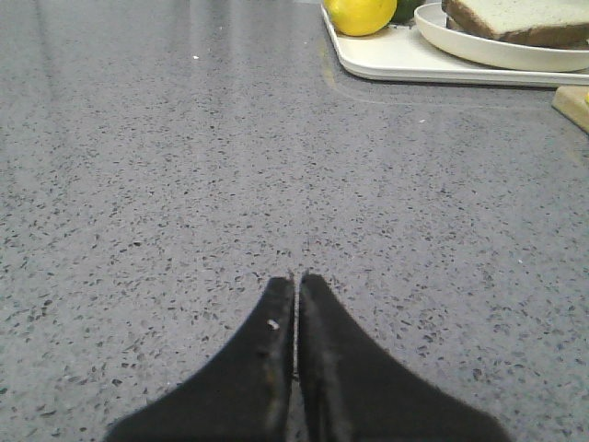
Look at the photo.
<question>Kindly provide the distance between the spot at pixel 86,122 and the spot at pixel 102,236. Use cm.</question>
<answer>The spot at pixel 86,122 and the spot at pixel 102,236 sit about 12.4 centimeters from each other.</answer>
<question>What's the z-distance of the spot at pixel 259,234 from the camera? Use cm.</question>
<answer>The spot at pixel 259,234 appears at a camera distance of 21.0 centimeters.</answer>
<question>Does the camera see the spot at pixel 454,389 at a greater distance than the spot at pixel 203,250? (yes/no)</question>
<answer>No.</answer>
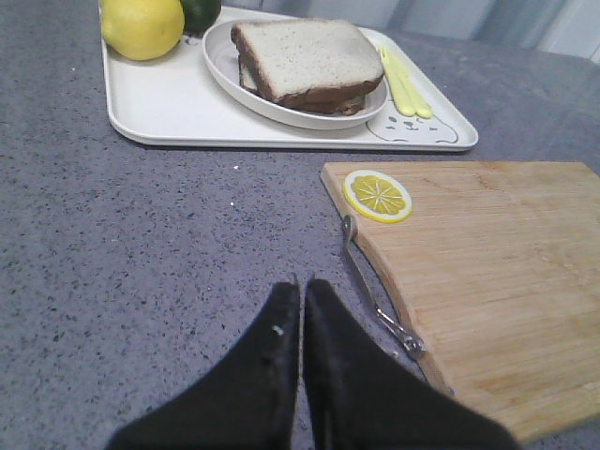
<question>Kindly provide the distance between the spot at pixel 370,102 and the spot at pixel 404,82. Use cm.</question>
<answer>The spot at pixel 370,102 and the spot at pixel 404,82 sit about 10.9 centimeters from each other.</answer>
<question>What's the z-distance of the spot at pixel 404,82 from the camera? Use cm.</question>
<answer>The spot at pixel 404,82 appears at a camera distance of 57.6 centimeters.</answer>
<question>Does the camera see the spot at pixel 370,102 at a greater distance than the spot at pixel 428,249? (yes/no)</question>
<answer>Yes.</answer>
